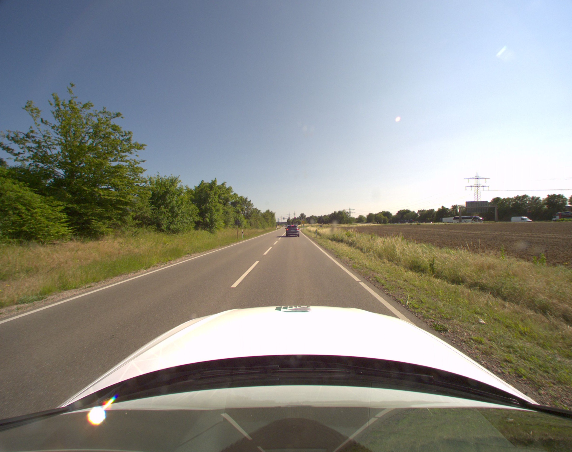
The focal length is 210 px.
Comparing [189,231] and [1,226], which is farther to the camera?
[189,231]

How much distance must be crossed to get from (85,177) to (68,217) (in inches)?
95.2

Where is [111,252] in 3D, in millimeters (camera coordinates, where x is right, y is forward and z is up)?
(-8433, 10140, -1280)

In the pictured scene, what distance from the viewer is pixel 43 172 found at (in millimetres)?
10151

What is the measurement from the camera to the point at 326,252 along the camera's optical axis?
39.1 ft

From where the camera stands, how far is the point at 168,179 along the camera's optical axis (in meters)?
18.3

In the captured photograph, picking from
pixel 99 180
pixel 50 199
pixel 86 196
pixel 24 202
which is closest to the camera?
pixel 24 202

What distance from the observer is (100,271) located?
6.95m

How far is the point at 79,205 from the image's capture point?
9863 mm

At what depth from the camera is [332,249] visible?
13022 mm

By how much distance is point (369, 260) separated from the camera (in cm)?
908

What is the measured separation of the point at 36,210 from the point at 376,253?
14.5 metres

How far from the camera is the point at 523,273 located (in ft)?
16.9

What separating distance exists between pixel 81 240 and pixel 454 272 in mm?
15124

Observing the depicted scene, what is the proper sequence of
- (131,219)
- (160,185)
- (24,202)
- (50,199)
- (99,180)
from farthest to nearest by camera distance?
(160,185), (131,219), (99,180), (50,199), (24,202)

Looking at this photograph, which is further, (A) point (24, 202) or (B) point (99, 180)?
(B) point (99, 180)

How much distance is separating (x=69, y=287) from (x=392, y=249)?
36.7 feet

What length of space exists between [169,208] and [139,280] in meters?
13.2

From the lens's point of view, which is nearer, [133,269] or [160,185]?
[133,269]

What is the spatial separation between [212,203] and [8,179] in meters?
16.5

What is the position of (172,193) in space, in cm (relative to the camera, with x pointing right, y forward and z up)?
(-1017, 1846, 267)

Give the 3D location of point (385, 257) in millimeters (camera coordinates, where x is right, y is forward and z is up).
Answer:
(4269, 9554, -1464)

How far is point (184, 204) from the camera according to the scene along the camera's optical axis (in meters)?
18.7
